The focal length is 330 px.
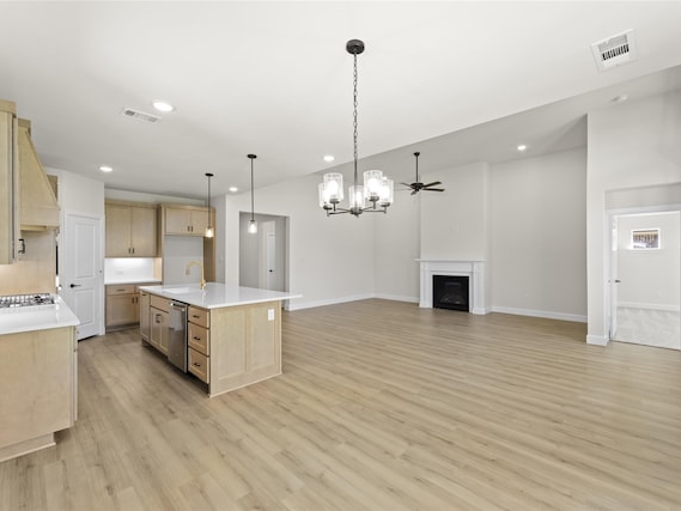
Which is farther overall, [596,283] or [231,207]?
[231,207]

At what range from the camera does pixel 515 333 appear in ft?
17.9

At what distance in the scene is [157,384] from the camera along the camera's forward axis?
3580mm

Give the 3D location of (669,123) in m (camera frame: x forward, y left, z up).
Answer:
(4.14, -4.37, 1.75)

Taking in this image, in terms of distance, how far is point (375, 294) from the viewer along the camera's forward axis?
994 centimetres

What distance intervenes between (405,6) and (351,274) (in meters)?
7.89

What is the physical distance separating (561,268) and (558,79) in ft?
17.2

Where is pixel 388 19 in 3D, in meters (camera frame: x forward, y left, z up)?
(1.79, -0.27, 1.31)

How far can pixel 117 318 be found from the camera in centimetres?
611

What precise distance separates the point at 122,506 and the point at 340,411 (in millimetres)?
1597

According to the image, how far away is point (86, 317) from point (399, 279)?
278 inches

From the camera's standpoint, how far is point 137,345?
5114 mm

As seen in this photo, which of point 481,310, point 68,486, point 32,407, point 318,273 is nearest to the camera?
point 68,486

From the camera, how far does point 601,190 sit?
4.69 meters

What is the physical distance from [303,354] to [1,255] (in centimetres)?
316

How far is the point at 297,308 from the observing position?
26.1 feet

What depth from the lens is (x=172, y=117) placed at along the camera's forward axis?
3.18 meters

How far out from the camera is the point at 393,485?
76.5 inches

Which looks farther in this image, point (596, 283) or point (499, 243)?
point (499, 243)

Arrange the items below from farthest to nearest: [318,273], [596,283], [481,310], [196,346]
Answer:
[318,273] → [481,310] → [596,283] → [196,346]

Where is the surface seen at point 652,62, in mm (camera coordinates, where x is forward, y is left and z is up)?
(2123, -2122, 1308)

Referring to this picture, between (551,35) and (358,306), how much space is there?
6.99 meters

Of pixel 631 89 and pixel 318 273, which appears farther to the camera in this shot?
pixel 318 273
